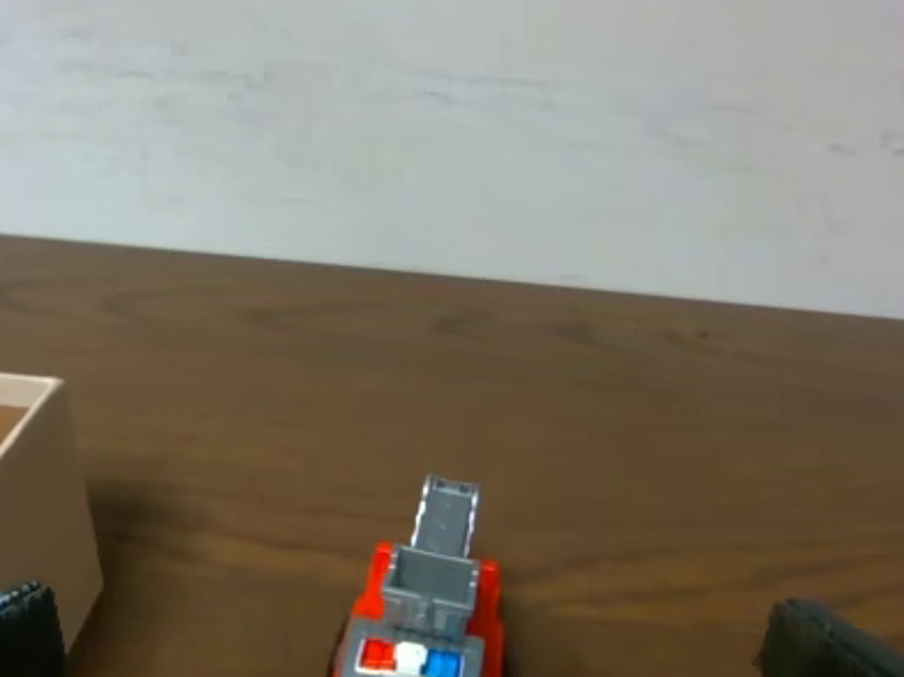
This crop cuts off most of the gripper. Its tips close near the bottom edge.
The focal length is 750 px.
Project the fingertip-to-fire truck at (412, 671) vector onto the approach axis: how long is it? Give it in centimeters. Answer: 8.4
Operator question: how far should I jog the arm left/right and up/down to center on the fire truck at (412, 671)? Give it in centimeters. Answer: right 0.2; down 9.0
